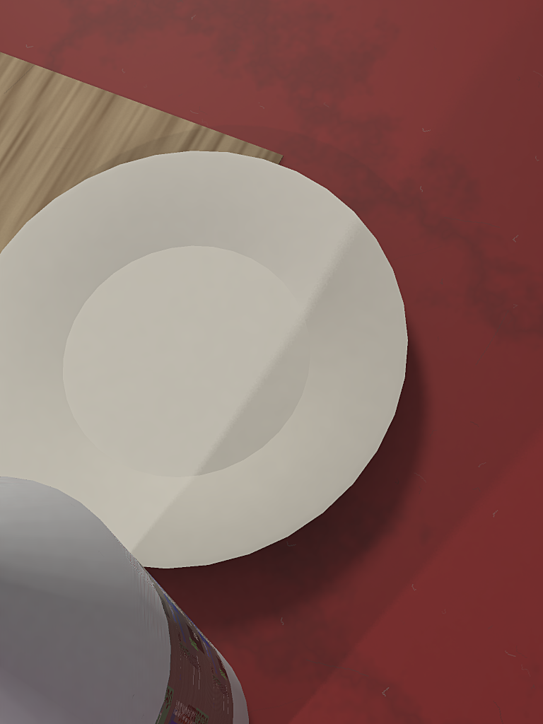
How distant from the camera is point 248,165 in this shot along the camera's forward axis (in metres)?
0.520

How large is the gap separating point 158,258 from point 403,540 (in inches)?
6.21

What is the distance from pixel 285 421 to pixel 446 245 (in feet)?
0.335

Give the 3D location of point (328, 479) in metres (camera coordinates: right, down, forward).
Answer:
(0.021, 0.044, 0.464)

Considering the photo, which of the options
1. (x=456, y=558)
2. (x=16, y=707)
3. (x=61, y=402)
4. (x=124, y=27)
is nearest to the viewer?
(x=16, y=707)

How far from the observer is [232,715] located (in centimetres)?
41.0

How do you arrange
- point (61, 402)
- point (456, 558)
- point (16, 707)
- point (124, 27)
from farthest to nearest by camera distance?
point (124, 27) → point (61, 402) → point (456, 558) → point (16, 707)

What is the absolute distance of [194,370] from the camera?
0.500 m

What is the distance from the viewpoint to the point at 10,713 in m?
0.248

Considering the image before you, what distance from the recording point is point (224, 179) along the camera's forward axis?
0.521 m

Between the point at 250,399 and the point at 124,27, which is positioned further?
the point at 124,27

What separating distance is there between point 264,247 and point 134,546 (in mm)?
137

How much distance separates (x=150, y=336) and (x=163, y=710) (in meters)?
0.223

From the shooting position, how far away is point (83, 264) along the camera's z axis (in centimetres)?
51.9

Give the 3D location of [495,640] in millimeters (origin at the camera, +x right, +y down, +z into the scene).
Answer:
(82, 101, 449)

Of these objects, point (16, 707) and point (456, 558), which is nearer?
point (16, 707)

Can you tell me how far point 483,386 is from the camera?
488 millimetres

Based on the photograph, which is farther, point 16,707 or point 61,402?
point 61,402

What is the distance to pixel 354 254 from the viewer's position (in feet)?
1.641

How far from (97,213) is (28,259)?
0.035m

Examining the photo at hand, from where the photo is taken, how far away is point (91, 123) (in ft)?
1.828

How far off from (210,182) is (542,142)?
0.143m

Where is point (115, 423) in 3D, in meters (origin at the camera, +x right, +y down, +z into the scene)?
(-0.063, 0.025, 0.495)
